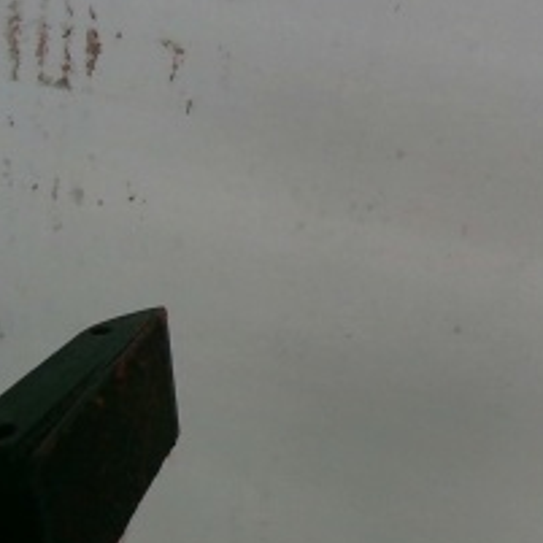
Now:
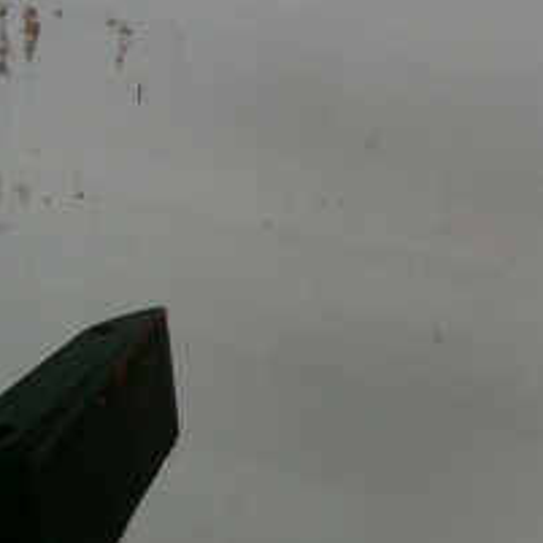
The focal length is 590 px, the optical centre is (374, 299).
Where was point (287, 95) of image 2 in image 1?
[324, 110]
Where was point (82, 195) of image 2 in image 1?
[133, 198]
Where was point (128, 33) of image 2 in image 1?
[180, 53]
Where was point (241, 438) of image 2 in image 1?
[273, 424]
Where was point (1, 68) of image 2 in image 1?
[63, 83]
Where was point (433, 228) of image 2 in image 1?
[454, 230]
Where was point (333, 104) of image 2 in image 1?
[365, 117]
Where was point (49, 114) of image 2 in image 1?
[106, 124]
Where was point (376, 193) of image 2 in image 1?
[403, 197]
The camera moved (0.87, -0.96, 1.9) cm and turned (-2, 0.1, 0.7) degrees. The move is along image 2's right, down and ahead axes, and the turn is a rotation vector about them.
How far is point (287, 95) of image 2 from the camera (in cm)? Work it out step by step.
In image 1: (324, 110)
Lens distortion: small
Corrected for the turn = (324, 110) rotated by (2, -0.1, -0.7) degrees = (320, 88)
Shift in x = 320 - 287 = 33 px
Pixels from centre = 320 - 374 = -54 px
Depth = (focal length · move right - pixels from centre · move ahead) / shift = (590 · 0.87 - (-54) · 1.9) / 33 = (513.3 - (-102.6)) / 33 = 615.9 / 33 = 18.7 cm
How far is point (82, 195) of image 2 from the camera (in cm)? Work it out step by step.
In image 1: (133, 198)
Lens distortion: small
Corrected for the turn = (133, 198) rotated by (2, -0.1, -0.7) degrees = (129, 180)
Shift in x = 129 - 82 = 47 px
Pixels from centre = 129 - 374 = -245 px
Depth = (focal length · move right - pixels from centre · move ahead) / shift = (590 · 0.87 - (-245) · 1.9) / 47 = (513.3 - (-465.5)) / 47 = 978.8 / 47 = 20.8 cm
